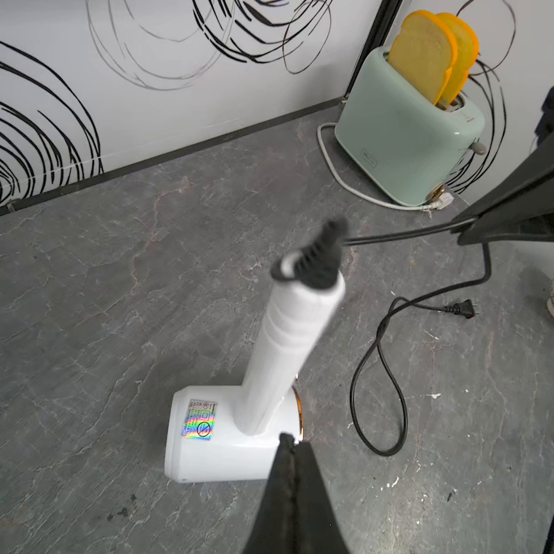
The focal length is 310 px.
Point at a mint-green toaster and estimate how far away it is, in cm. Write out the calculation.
Location: (408, 139)
Endpoints: (352, 87), (453, 167)
Apparent size = √((453 − 352)² + (167 − 87)²) = 129 px
Physical size ≈ 22.0 cm
Depth = focal length × physical size / apparent size = 310 × 22.0 / 129 = 52.9 cm
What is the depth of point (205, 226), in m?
0.457
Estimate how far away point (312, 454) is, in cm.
8.3
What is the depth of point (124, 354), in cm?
34.3
